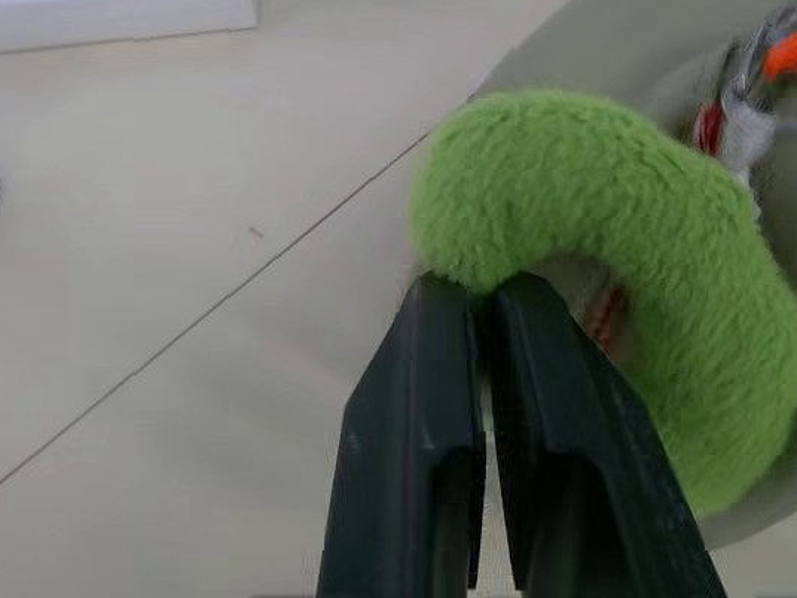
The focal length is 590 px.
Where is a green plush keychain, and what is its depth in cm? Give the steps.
Location: (620, 256)
Edge pixels: (460, 112), (793, 415)
Apparent size = √((793 - 460)² + (415 - 112)²) = 450 px
True size ≈ 6.9 cm
Depth = focal length · true size / apparent size = 590 · 6.9 / 450 = 9.0 cm
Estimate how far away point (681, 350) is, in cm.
8.8
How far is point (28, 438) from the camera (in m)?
0.217
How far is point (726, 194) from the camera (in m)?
0.083
